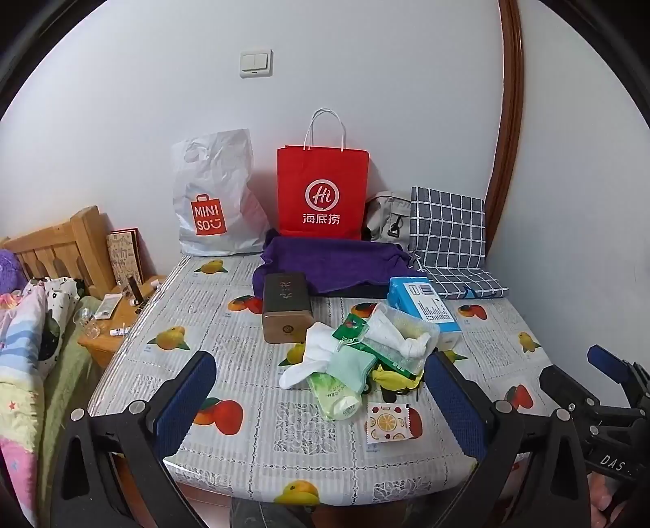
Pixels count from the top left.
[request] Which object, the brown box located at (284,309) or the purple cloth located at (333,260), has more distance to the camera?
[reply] the purple cloth
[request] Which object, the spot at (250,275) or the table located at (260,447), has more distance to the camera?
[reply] the spot at (250,275)
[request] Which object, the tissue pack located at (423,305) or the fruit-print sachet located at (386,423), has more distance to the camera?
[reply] the tissue pack
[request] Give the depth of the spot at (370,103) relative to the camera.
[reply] ~55.7 centimetres
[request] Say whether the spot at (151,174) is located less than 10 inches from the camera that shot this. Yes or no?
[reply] no
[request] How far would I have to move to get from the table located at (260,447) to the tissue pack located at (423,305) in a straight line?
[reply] ~34.9 centimetres
